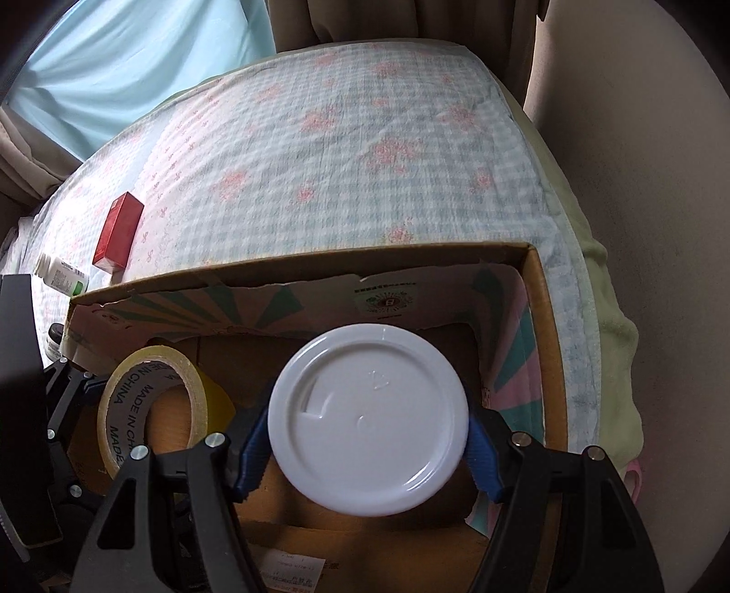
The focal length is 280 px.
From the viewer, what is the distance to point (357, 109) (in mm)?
266

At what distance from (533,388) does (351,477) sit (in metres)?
0.073

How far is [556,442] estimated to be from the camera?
74 mm

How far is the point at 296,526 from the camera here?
0.511 ft

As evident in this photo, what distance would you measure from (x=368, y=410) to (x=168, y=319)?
15.8 centimetres

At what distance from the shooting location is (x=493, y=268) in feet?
0.336

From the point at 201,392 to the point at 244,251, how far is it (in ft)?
0.470

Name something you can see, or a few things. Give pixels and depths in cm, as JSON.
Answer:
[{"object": "box", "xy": [545, 346], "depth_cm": 8.4}, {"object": "tub", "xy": [369, 419], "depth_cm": 8.5}]

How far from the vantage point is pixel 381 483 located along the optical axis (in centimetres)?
7.4

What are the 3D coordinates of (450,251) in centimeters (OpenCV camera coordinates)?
(3.1, -2.2, 9.8)

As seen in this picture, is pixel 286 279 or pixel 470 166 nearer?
pixel 286 279

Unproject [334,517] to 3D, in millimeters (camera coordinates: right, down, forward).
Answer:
(-21, 145, 157)

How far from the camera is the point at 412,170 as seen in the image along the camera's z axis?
0.753ft

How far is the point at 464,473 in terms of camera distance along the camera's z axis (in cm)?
15.4

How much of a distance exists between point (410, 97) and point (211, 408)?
0.367 metres

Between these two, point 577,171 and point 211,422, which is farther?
point 577,171

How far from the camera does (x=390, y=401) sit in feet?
0.289

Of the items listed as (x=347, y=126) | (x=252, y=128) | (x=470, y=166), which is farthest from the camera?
(x=252, y=128)
